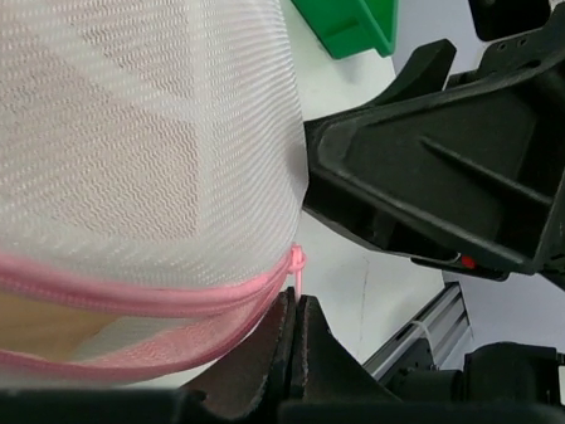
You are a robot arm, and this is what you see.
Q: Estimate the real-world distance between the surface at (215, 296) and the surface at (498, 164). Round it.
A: 10 cm or so.
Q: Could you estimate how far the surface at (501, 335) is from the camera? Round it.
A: About 69 cm from the camera.
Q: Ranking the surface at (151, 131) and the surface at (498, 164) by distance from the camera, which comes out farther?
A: The surface at (498, 164) is the farther one.
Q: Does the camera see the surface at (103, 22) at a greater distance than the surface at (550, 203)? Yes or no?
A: no
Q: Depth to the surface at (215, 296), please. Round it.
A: I'd say 12 cm.
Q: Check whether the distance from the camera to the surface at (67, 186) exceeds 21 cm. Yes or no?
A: no
